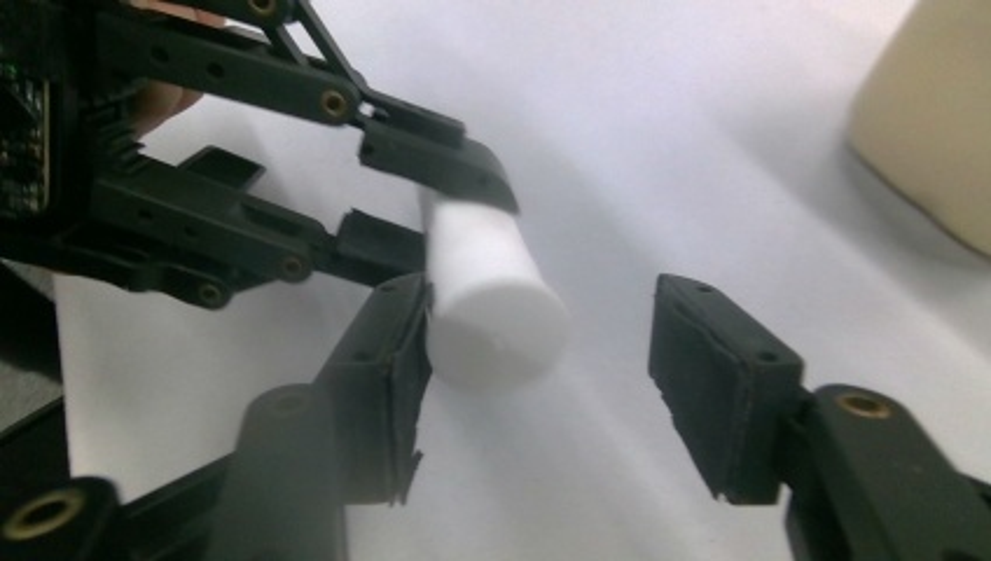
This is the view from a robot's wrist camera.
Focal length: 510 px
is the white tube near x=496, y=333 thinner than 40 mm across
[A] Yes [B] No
A
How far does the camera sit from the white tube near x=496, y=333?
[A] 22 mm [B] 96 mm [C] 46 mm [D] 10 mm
B
